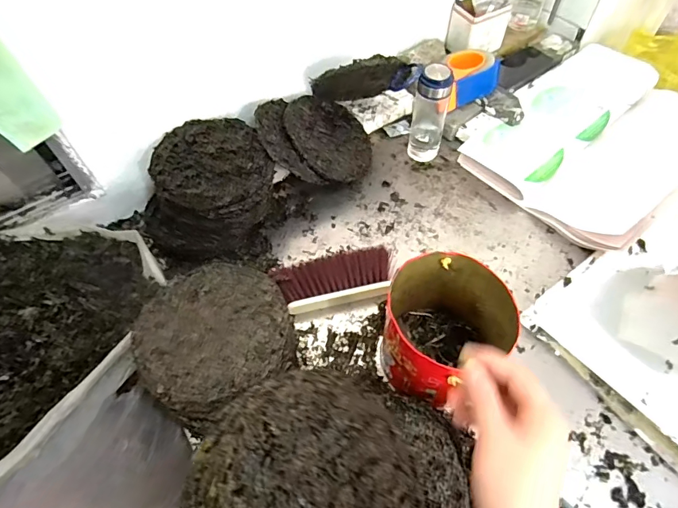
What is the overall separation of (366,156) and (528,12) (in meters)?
0.614

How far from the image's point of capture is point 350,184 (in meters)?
0.893

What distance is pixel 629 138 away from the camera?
920 millimetres

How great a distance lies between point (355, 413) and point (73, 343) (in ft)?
1.422

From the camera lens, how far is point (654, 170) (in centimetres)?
86.4

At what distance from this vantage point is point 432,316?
0.718 meters

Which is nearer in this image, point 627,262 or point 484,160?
point 627,262

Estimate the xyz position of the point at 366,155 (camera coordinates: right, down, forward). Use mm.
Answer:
(59, -208, 901)

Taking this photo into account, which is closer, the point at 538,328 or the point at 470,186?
the point at 538,328

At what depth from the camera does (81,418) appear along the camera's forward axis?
0.523 m

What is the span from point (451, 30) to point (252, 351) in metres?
0.901

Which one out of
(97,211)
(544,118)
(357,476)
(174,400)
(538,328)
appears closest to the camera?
(357,476)

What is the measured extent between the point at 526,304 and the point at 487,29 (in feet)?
2.236

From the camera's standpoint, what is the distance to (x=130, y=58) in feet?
2.345

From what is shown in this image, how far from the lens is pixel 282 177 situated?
2.934 ft

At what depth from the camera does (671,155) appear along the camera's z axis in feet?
2.887

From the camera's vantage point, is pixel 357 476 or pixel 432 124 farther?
pixel 432 124

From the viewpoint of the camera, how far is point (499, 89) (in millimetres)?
956

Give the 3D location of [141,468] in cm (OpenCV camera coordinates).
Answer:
(-27.2, 29.5, 58.5)

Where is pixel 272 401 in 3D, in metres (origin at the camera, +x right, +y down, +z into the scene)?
(-0.051, 0.112, 0.324)

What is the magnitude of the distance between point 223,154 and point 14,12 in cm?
32.9

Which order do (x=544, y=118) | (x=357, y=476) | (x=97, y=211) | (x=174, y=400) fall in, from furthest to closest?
(x=544, y=118)
(x=97, y=211)
(x=174, y=400)
(x=357, y=476)

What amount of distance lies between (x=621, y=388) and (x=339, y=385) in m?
0.514
